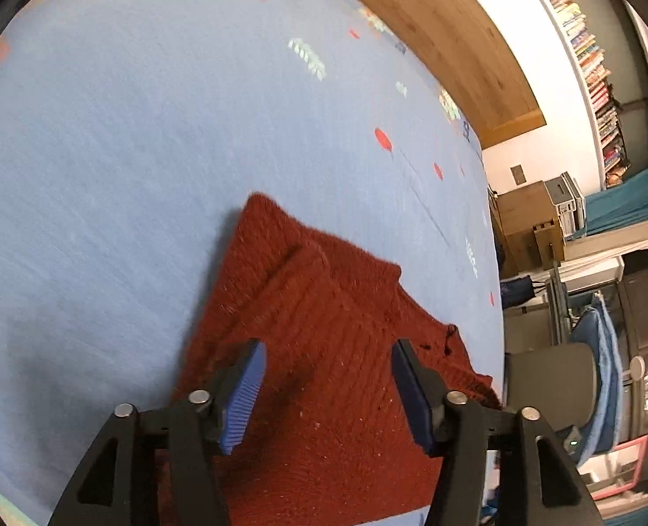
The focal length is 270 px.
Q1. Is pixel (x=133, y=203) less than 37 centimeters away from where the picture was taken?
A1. Yes

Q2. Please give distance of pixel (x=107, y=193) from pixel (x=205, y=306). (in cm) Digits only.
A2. 12.0

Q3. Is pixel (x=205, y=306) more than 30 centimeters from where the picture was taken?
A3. No

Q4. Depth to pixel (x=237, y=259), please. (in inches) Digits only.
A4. 7.6

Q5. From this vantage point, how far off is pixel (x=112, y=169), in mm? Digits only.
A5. 155

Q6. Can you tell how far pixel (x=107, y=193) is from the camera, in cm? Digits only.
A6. 15.1

